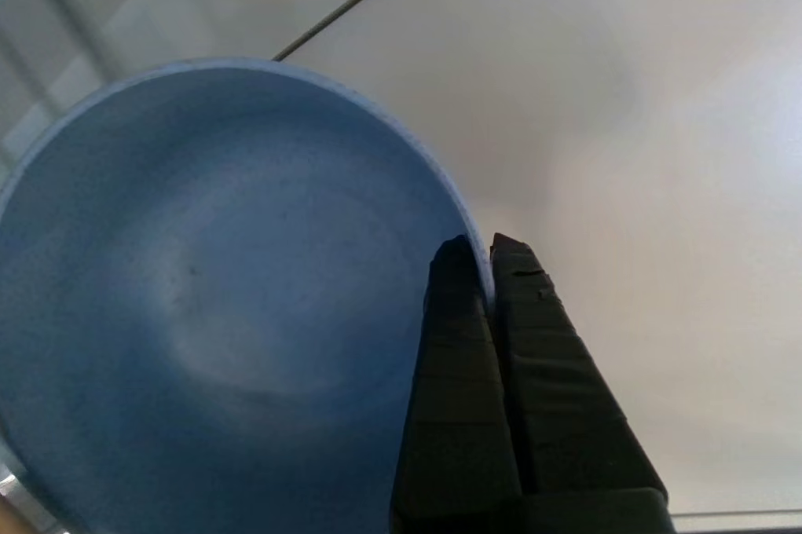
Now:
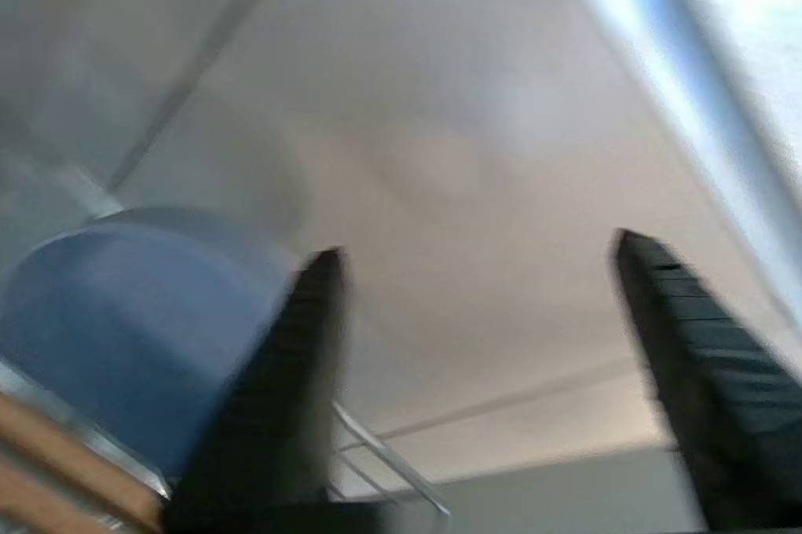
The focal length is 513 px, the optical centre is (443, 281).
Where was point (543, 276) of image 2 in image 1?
[670, 380]
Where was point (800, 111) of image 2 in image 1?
out of view
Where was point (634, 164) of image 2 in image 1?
out of view
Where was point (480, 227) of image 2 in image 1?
[613, 303]
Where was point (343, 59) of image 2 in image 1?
[517, 56]
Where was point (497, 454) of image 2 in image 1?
out of view
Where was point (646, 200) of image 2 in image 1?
out of view
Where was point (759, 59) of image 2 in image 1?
out of view
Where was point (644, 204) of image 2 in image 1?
out of view
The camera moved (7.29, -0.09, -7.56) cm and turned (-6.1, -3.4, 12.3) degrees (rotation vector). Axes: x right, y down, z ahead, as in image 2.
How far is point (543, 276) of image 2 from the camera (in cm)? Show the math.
Same point in image 1: (670, 380)
Lens distortion: small
Without the rotation = (670, 380) rotated by (6.1, 3.4, -12.3) degrees = (715, 272)
Parallax in x = 715 - 543 = 172 px
Pixels from centre = 715 - 443 = 272 px
Depth = (focal length · move right - pixels from centre · move ahead) / parallax = (513 · 7.29 - 272 · (-7.56)) / 172 = (3739.77 - (-2056.32)) / 172 = 5796.09 / 172 = 33.7 cm
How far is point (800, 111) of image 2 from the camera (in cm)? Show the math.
Same point in image 1: out of view, so can't triangulate
Depth by eye ≈ 21.3 cm
